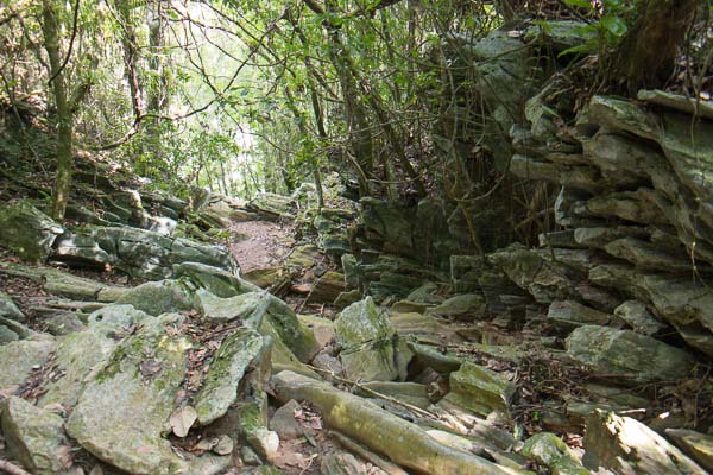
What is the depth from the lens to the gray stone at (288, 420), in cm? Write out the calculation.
Edges: (290, 400), (290, 439)
Physical span across the view ≈ 32.7 cm
Span in the image = 439 - 400 = 39 px
Focal length ≈ 500 px
Distance = focal length × physical span / span in the image = 500 × 32.7 / 39 = 419.2 cm
